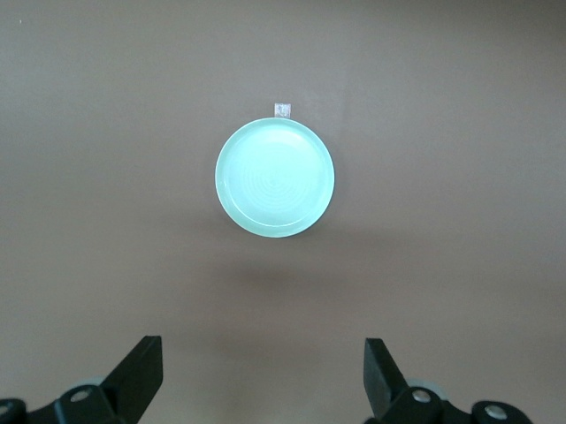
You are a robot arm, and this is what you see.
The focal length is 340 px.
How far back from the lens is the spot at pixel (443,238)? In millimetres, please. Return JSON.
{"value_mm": 550}
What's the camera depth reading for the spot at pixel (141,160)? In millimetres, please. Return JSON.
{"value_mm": 552}
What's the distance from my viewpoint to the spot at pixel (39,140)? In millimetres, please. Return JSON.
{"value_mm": 554}
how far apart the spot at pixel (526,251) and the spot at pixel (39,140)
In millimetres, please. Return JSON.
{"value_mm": 810}
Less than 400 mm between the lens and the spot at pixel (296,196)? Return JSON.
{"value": false}
